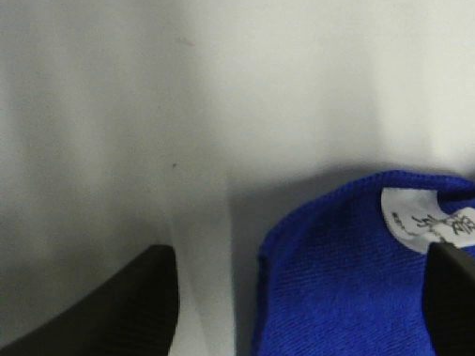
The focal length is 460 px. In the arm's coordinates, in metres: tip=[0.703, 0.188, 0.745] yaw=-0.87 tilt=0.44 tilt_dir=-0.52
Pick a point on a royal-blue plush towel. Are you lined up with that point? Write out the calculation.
Royal-blue plush towel: at (341, 333)
Going straight down, the gripper lands at: (280, 259)
Gap right in the picture ≈ 0.023 m
Gap up in the picture ≈ -0.033 m
Picture right, in the arm's axes = (cos(yaw), sin(yaw)) = (cos(-0.87), sin(-0.87)) = (0.645, -0.764)
Picture up, in the arm's axes = (-sin(yaw), cos(yaw)) = (0.764, 0.645)
Move = gap right × picture right + gap up × picture up = 0.023 × (0.645, -0.764) + (-0.033) × (0.764, 0.645) = (-0.010, -0.039) m
Goal = tip + move = (0.703, 0.188) + (-0.010, -0.039) = (0.693, 0.149) m
Distance to move = √((-0.010)² + (-0.039)²) = 0.040 m
Lined up (within 0.02 m)? 0.040 ≥ 0.02, so no
